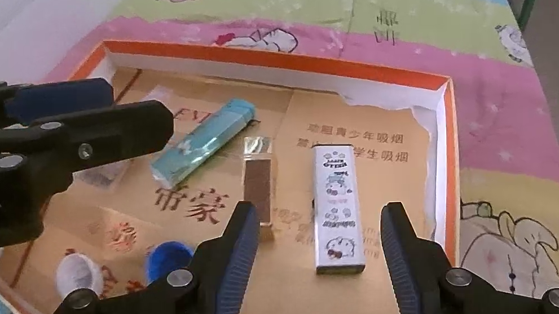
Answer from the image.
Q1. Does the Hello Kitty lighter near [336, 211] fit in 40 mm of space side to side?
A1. Yes.

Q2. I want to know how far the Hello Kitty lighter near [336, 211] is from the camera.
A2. 18.2 cm.

